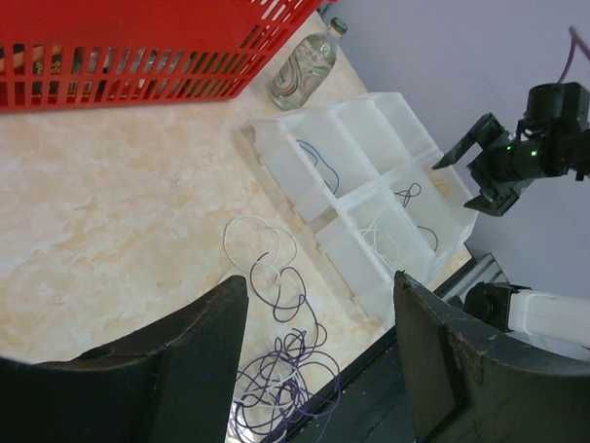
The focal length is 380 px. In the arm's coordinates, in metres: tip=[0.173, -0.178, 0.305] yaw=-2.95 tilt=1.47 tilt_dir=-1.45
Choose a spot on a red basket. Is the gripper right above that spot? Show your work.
Red basket: pixel (111, 53)
Going straight down, the gripper lands at: (144, 397)
Offset right in the image ≈ -0.131 m
Offset up in the image ≈ 0.295 m
Image right, in the arm's axes = (cos(yaw), sin(yaw)) = (cos(-2.95), sin(-2.95)) = (-0.982, -0.190)
Image up, in the arm's axes = (-sin(yaw), cos(yaw)) = (0.190, -0.982)
Move = offset right × image right + offset up × image up = -0.131 × (-0.982, -0.190) + 0.295 × (0.190, -0.982) = (0.185, -0.265) m
Target = tip + move = (0.173, -0.178) + (0.185, -0.265) = (0.358, -0.443) m
Length of the move = √(0.185² + (-0.265)²) = 0.323 m
Lined up (within 0.02 m)? 0.323 ≥ 0.02, so no
